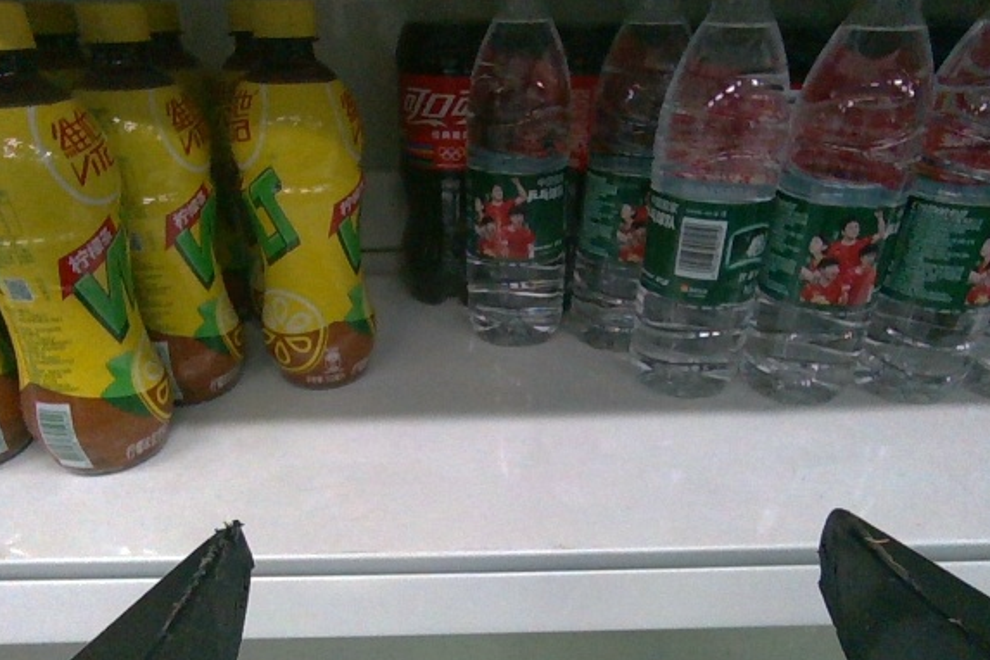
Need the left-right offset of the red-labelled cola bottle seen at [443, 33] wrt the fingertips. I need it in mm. Best guess: 22mm to the left.
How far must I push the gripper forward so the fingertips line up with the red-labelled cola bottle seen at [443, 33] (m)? I'd say 0.414m.
